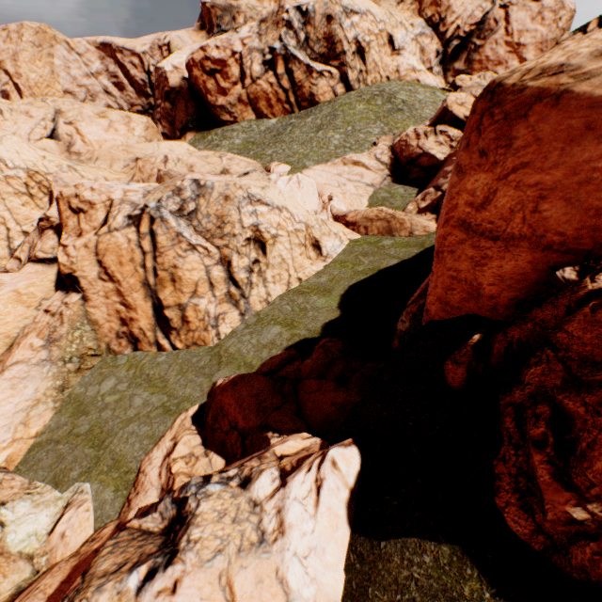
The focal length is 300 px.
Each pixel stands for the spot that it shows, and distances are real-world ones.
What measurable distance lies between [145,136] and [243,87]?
17492 millimetres

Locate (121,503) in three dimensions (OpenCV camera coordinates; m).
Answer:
(-6.15, 6.96, 10.34)

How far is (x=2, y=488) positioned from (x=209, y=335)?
31.1 ft

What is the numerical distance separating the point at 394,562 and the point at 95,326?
18.5m

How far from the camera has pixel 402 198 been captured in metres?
26.4

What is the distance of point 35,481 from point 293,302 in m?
13.5

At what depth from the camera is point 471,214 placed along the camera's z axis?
5.20 m

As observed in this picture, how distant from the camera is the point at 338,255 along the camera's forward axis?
20562 millimetres

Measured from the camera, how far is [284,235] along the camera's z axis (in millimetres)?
18062

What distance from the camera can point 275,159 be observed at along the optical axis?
119ft

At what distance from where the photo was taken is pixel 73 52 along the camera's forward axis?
207 feet

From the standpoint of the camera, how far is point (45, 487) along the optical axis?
11578 millimetres

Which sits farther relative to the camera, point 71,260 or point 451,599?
point 71,260

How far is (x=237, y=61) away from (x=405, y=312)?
54414 mm

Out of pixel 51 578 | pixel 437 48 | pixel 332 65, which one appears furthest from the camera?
pixel 437 48

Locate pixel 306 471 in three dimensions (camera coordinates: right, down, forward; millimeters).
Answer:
(91, 3009, 5305)

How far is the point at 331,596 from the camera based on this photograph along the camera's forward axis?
14.2 feet

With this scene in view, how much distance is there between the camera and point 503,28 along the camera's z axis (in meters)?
54.9

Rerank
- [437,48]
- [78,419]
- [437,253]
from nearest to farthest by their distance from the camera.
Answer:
1. [437,253]
2. [78,419]
3. [437,48]

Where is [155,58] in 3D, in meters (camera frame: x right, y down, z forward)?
(-29.23, -48.71, 60.53)

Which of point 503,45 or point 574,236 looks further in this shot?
point 503,45

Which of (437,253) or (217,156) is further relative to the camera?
(217,156)

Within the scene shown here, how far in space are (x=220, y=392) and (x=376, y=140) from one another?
33.6 metres
